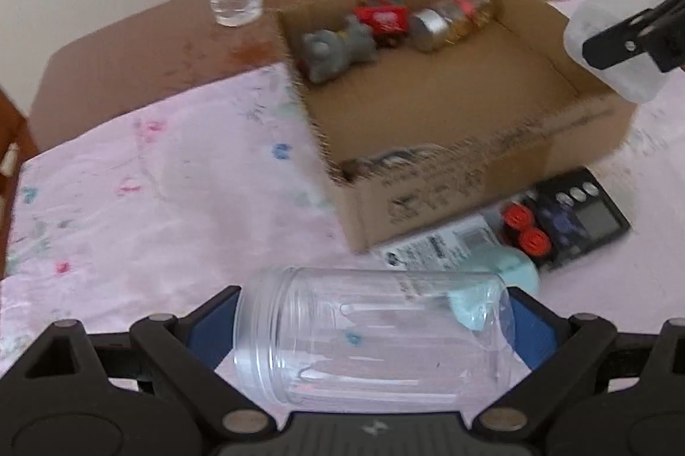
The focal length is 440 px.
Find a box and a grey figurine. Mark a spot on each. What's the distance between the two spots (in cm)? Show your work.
Box: at (479, 118), depth ≈ 35.6 cm
Grey figurine: at (328, 52), depth ≈ 37.2 cm
Difference in the image plane ≈ 14.2 cm
Depth difference = 37.2 − 35.6 = 1.6 cm
Straight-line distance = √(difference in the image plane² + depth difference²) = √(14.2² + 1.6²) = 14.3 cm
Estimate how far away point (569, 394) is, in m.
0.066
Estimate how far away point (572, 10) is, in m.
0.499
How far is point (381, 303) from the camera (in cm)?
13.1
